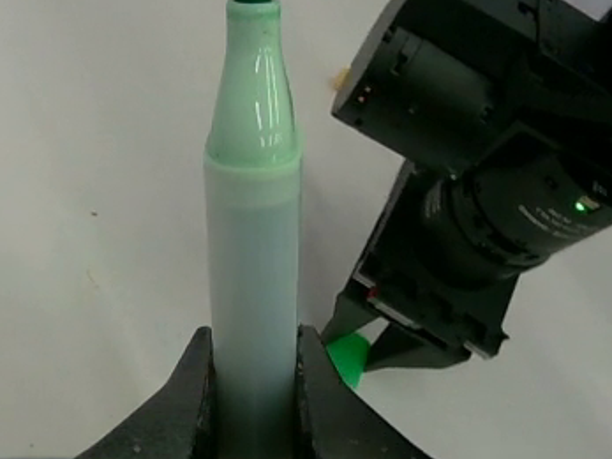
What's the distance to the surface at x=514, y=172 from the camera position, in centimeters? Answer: 26.8
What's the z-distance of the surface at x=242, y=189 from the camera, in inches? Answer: 3.7
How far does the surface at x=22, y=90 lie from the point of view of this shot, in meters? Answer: 0.431
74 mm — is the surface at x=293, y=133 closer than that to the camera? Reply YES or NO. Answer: NO
